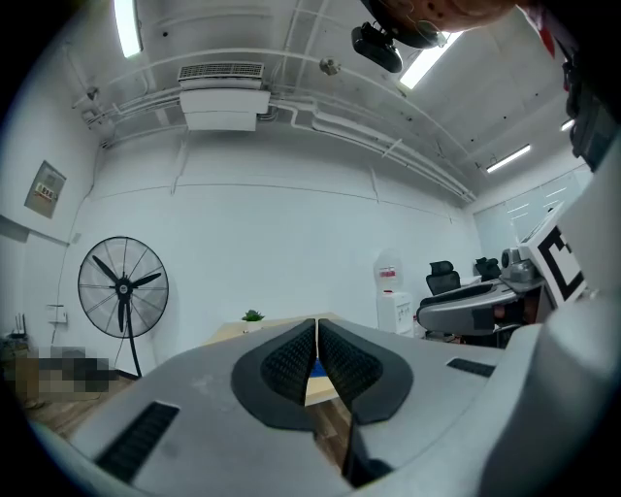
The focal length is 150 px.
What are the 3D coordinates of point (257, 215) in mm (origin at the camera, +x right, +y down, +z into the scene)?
(-529, -309, 1353)

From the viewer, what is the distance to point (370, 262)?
5.287 feet

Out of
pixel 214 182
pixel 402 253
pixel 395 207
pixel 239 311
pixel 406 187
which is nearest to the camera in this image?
pixel 239 311

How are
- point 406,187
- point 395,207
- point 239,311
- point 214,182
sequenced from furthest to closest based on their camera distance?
point 406,187 → point 395,207 → point 214,182 → point 239,311

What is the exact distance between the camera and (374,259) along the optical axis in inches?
64.50

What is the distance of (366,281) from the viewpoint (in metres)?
1.541

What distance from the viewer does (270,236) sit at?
134.4cm

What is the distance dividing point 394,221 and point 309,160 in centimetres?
143.0

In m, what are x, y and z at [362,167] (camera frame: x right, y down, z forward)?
(0.753, -1.211, 1.981)

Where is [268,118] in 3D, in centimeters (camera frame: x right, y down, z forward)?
(-48.2, -141.6, 126.4)

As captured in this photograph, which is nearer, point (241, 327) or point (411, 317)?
point (241, 327)

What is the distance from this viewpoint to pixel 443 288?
1.280 metres

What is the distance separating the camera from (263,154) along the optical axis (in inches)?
60.58

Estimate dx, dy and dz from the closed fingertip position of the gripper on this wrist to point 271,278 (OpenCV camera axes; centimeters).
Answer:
(-37.3, 21.6, 115.0)

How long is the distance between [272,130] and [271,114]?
0.488 metres

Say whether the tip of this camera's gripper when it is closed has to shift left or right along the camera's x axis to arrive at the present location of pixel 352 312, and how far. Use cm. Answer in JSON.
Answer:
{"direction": "right", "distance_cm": 40.8}

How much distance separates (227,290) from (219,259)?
0.279 meters

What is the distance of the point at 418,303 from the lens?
67.91 inches

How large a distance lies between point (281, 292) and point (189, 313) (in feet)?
2.756

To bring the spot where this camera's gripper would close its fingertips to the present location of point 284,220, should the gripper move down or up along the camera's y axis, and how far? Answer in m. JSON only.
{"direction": "up", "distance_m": 0.322}

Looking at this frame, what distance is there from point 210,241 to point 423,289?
8.932ft

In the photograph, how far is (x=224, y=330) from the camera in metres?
0.859

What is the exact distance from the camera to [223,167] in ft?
4.455

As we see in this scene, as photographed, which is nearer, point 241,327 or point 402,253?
point 241,327

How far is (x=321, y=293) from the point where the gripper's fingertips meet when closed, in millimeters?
1314

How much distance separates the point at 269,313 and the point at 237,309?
0.908 ft
